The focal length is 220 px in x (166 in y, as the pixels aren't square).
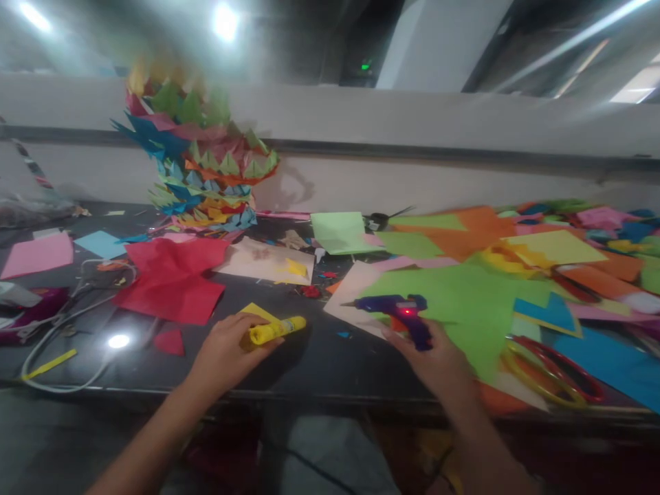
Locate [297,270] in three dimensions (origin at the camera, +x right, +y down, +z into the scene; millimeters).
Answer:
(-73, 65, 459)

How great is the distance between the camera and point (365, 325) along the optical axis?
0.373 meters

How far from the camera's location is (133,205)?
1.921 feet

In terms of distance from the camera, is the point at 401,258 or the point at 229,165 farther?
the point at 401,258

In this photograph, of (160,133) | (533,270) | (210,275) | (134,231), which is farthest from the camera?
(533,270)

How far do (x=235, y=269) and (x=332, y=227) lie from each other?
302 mm

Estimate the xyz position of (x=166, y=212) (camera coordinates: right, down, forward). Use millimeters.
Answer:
(-379, -109, 430)

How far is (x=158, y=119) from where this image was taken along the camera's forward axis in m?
0.261

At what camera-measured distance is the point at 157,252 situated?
360mm

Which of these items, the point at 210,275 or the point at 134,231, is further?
the point at 134,231

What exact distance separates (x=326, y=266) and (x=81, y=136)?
0.813m

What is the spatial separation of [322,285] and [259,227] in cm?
30.8

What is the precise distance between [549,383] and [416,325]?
190 millimetres

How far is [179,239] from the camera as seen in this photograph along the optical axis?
19.00 inches

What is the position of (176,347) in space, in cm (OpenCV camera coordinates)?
(-21.9, 19.2, 26.9)

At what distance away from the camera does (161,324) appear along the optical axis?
284mm

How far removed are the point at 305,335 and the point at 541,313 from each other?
0.441 meters

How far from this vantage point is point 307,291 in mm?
406

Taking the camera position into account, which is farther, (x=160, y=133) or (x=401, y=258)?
(x=401, y=258)

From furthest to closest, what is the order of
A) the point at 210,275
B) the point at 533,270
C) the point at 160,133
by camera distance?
the point at 533,270
the point at 210,275
the point at 160,133

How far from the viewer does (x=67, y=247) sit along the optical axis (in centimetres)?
36.1

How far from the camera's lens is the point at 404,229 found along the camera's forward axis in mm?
707

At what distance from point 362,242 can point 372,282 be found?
17.7 cm
